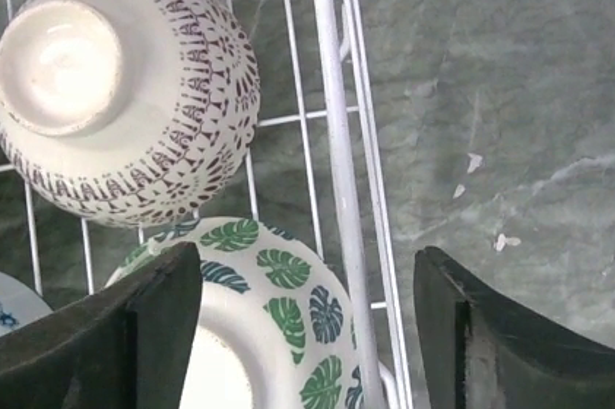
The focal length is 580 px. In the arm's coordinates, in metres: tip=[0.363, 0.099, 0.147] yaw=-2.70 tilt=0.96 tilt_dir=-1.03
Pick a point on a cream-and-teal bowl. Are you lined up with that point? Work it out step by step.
Cream-and-teal bowl: at (270, 395)
Spot straight below the gripper: (338, 245)
Gap right in the picture ≈ -0.023 m
Gap up in the picture ≈ -0.051 m
Picture right, in the arm's axes = (cos(yaw), sin(yaw)) = (cos(-2.70), sin(-2.70)) = (-0.904, -0.427)
Picture up, in the arm's axes = (-sin(yaw), cos(yaw)) = (0.427, -0.904)
Move = gap right × picture right + gap up × picture up = -0.023 × (-0.904, -0.427) + (-0.051) × (0.427, -0.904) = (-0.001, 0.056) m
New position = tip + move = (0.363, 0.099) + (-0.001, 0.056) = (0.362, 0.155) m
Length of the move = √((-0.001)² + 0.056²) = 0.056 m
Lined up (within 0.02 m)? 0.056 ≥ 0.02, so no
